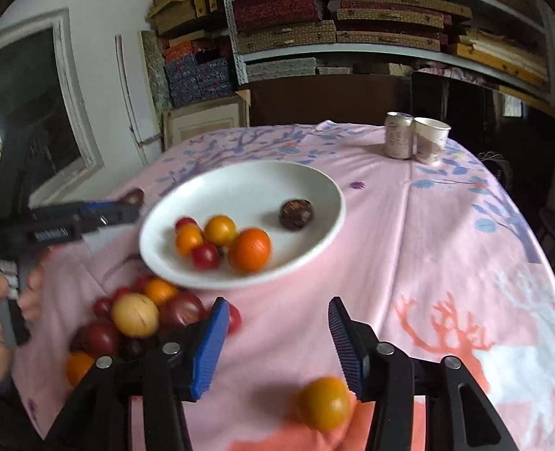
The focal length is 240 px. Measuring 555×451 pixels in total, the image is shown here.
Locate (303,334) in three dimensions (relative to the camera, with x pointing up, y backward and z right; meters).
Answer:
(-0.087, -0.178, 0.021)

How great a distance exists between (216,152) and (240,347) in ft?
1.664

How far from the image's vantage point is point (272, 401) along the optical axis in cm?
13.4

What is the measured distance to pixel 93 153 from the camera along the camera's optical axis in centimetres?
108.7

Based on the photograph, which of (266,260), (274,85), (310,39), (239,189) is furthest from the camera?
(274,85)

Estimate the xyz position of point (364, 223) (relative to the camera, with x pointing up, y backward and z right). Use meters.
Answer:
(0.004, -0.280, 0.106)

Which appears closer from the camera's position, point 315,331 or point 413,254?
point 315,331

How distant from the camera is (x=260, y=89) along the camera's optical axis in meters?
1.196

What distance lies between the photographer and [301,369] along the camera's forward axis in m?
0.152

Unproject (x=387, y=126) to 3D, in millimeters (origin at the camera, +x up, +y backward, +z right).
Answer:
(204, -417, 218)

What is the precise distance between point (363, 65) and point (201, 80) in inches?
39.66

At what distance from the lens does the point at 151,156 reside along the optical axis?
1464mm

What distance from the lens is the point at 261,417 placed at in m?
0.124

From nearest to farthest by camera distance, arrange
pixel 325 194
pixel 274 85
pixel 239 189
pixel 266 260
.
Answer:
pixel 266 260, pixel 325 194, pixel 239 189, pixel 274 85

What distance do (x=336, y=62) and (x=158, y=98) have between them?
1.194m

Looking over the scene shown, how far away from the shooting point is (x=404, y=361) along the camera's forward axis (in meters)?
0.063

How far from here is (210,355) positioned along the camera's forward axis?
81mm

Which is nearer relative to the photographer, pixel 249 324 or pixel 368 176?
pixel 249 324

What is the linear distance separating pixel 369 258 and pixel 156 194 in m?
0.411

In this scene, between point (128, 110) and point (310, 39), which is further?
point (128, 110)

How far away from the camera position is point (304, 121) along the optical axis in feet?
3.959

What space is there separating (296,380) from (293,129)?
0.606 metres

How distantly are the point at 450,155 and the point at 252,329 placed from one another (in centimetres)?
51.4
